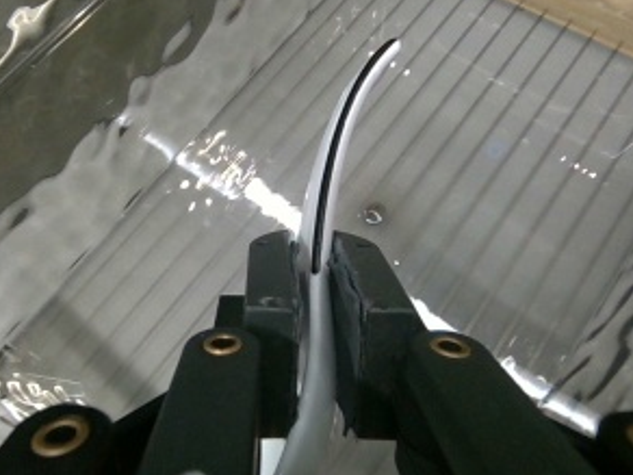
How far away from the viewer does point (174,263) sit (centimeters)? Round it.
16
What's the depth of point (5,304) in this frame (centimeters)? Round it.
14
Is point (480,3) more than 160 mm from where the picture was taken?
yep
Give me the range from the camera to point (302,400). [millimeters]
83
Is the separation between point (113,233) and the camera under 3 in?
nope
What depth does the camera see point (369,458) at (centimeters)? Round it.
14
